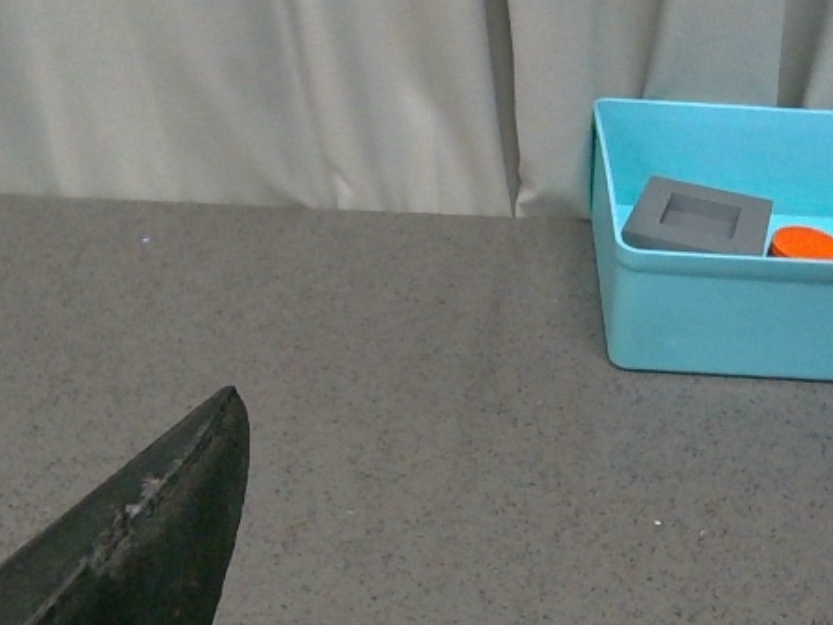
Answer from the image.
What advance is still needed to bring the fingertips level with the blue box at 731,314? approximately 31.0 cm
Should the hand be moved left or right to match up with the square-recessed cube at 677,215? right
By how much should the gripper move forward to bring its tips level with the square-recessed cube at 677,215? approximately 39.5 cm
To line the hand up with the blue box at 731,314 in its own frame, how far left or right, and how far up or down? right by 14.9 cm and down by 19.1 cm
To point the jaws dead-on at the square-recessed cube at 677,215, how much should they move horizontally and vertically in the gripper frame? right by 13.0 cm and down by 16.3 cm
